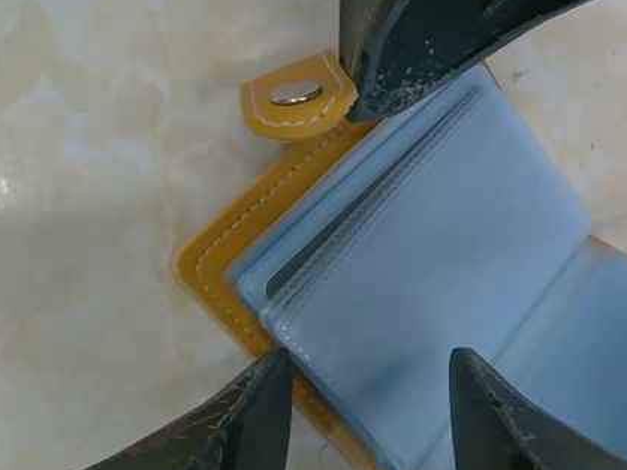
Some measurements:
(1) Looking at this photo, would you say the surface at <21, 412> is nearer to the camera than the surface at <371, 189>? True or false?
Solution: True.
(2) Compare the surface at <50, 6> with the surface at <602, 348>: which one is closer to the camera? Tell me briefly.
Solution: Closer: the surface at <50, 6>
(3) Between the surface at <617, 113> and the surface at <235, 273>, which is nearer the lens? Answer in a sentence.
Solution: The surface at <235, 273> is the nearer one.
